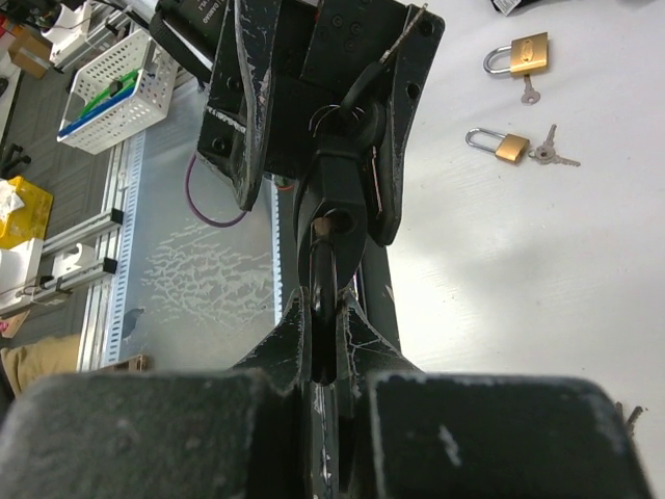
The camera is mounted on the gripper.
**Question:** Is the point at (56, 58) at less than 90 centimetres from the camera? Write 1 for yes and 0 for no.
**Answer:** 0

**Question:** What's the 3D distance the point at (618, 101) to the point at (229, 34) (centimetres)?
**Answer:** 43.0 centimetres

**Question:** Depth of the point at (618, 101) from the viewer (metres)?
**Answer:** 0.423 metres

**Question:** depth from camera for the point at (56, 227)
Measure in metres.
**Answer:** 2.663 metres

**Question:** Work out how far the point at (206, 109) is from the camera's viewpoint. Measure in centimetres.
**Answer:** 19.0 centimetres

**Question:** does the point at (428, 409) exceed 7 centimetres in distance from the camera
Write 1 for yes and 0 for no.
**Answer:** 0

